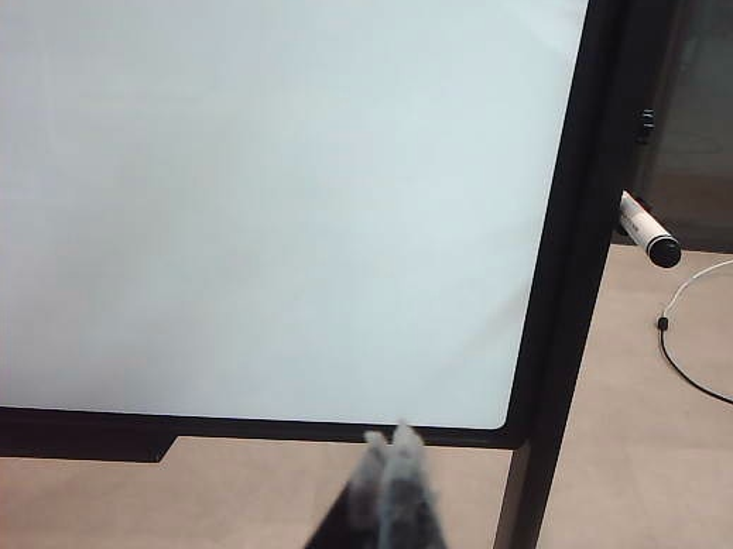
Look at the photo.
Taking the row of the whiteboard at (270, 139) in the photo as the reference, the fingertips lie below it.
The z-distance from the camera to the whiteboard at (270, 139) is 342 mm.
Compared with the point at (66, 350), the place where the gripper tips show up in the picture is lower.
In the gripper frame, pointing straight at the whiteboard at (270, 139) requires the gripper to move down.
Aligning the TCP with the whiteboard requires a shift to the left.
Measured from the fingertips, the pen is 256 mm away.
